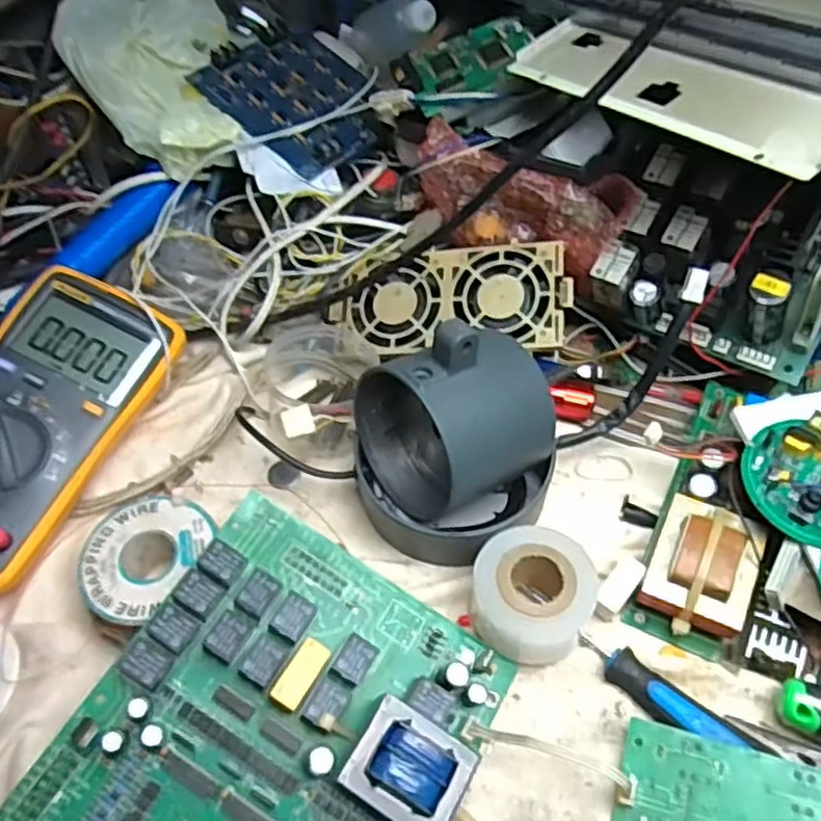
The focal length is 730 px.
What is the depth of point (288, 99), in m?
0.506
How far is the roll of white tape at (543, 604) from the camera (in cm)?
36.1
